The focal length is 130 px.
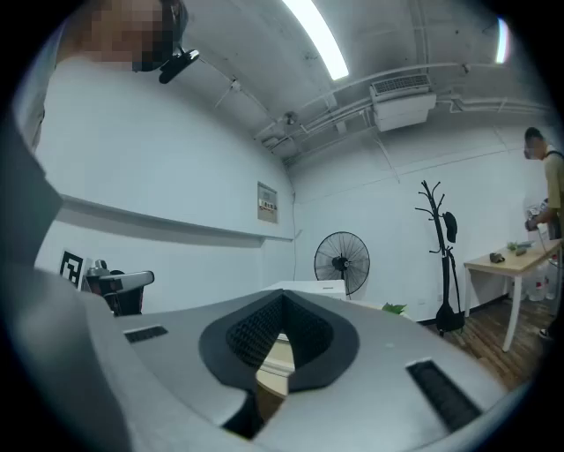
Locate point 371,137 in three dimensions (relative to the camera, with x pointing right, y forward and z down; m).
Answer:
(1.555, 1.815, -1.464)

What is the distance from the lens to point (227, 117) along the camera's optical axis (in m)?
1.579

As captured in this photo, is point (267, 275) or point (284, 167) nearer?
point (267, 275)

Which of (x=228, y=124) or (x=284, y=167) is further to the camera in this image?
(x=284, y=167)

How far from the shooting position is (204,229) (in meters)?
1.272

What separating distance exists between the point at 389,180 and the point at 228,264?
8.166ft

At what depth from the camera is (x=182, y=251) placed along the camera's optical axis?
1.051m

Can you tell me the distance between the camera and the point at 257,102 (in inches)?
55.84

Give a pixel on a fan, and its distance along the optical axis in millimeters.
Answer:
(342, 260), 1567 millimeters

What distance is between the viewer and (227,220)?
4.429 feet

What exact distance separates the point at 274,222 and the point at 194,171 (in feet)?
4.225

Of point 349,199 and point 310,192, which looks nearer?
point 349,199

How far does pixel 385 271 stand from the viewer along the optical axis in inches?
58.99

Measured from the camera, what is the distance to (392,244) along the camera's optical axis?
1.505 meters

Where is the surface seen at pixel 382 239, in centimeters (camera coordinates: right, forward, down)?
(142.2, 159.7, 25.4)

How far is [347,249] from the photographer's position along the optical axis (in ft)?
5.120

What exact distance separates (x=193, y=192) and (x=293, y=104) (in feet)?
6.328

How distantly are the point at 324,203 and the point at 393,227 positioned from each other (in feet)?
3.742
